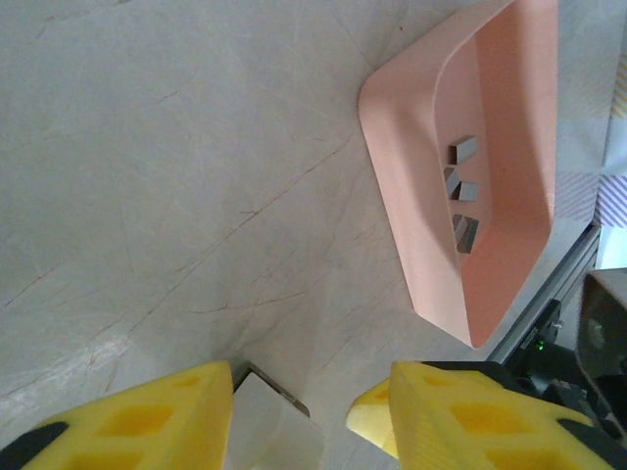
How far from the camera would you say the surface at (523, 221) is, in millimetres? 296 mm
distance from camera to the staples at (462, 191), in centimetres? 25.9 cm
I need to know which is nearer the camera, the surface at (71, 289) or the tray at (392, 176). the surface at (71, 289)
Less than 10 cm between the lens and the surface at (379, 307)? no
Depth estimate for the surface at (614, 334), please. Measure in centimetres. 12.7 cm
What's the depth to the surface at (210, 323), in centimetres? 15.1 cm
